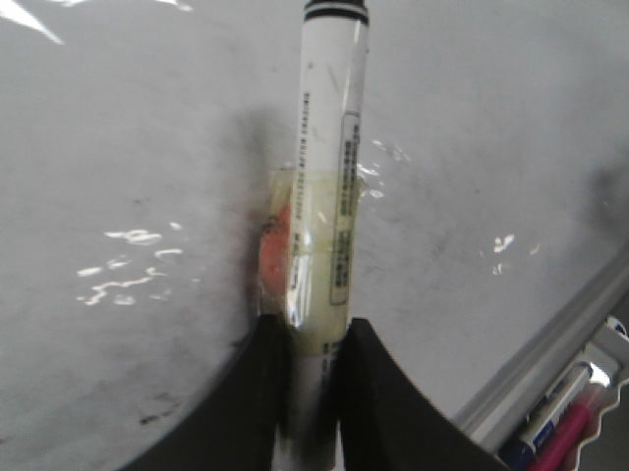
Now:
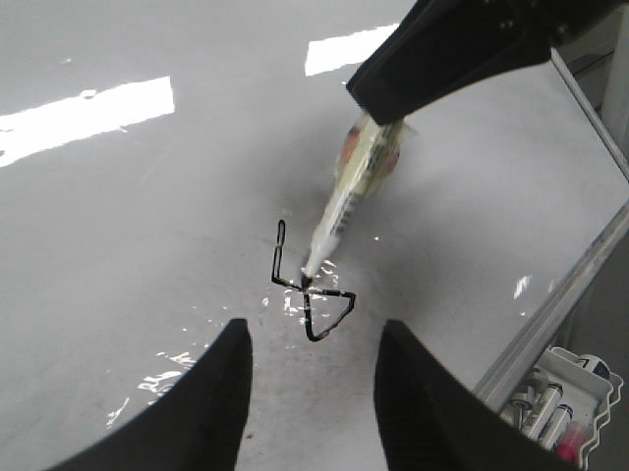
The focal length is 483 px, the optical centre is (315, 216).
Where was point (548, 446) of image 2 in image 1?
[563, 405]
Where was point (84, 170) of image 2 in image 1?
out of view
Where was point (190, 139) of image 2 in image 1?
out of view
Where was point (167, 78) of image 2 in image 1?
out of view
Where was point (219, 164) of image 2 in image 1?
out of view
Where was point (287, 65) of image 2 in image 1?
out of view
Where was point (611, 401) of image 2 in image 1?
[627, 368]
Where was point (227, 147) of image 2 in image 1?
out of view
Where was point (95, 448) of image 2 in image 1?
on the gripper
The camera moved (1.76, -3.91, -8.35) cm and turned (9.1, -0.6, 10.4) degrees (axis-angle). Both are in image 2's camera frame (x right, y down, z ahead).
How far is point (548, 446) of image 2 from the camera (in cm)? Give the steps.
In image 1: (563, 405)
Lens distortion: small
Without the rotation = (563, 405) rotated by (-9.1, 0.6, -10.4) degrees = (627, 447)
Parallax in x = 627 - 548 = 79 px
Pixels from centre = 627 - 315 = 312 px
Depth = (focal length * move right - pixels from centre * move ahead) / parallax = (483 * 1.76 - 312 * (-8.35)) / 79 = (850.08 - (-2605.2)) / 79 = 3455.28 / 79 = 43.7 cm
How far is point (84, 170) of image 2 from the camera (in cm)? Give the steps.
In image 1: out of view, so can't triangulate
Estimated depth: about 20.7 cm
